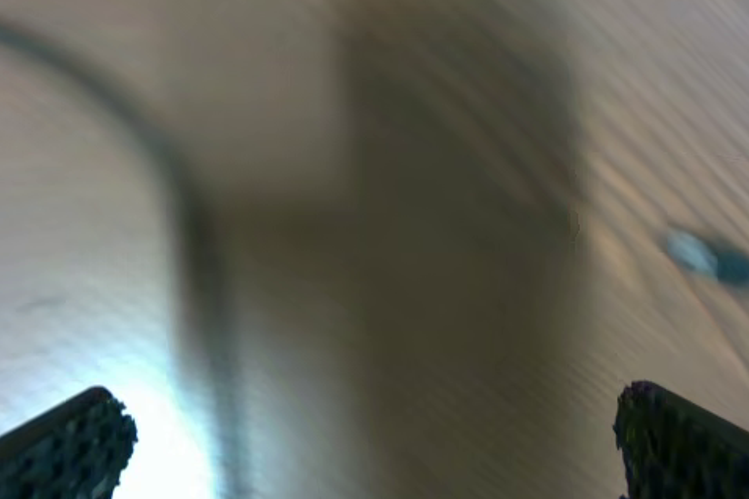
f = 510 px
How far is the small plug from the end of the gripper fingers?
197 mm
